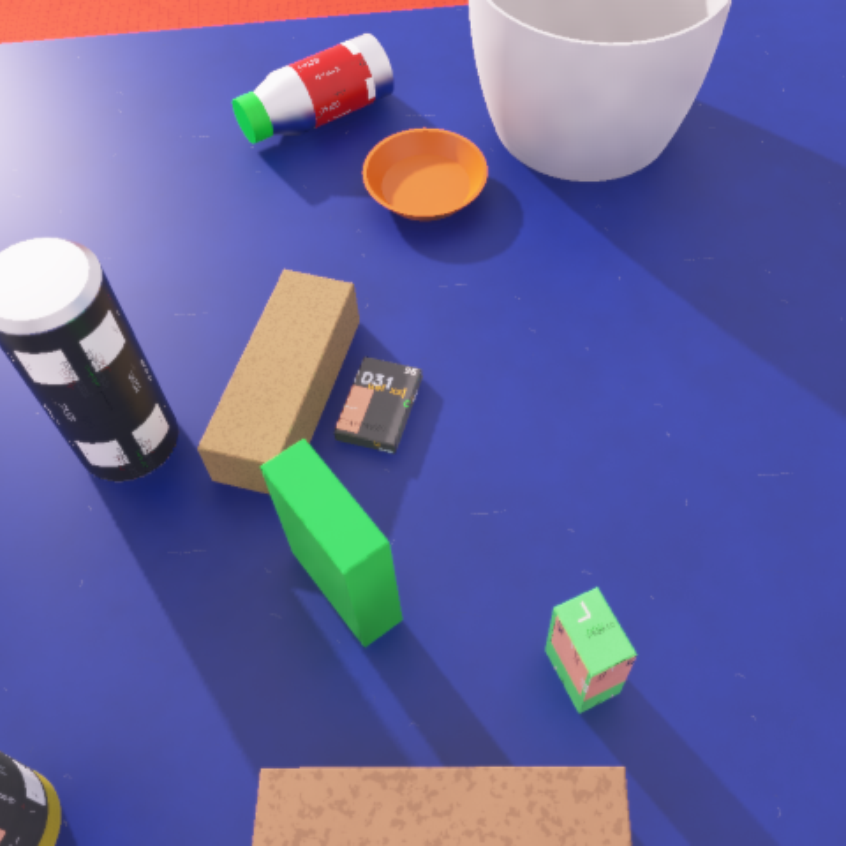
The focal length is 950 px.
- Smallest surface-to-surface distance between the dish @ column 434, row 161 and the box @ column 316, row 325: 7.5 cm
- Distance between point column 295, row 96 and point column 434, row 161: 9.7 cm
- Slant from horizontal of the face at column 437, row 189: 0°
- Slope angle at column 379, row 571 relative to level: 90°
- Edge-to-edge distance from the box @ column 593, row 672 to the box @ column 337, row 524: 7.0 cm
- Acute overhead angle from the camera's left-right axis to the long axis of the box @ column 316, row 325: 74°
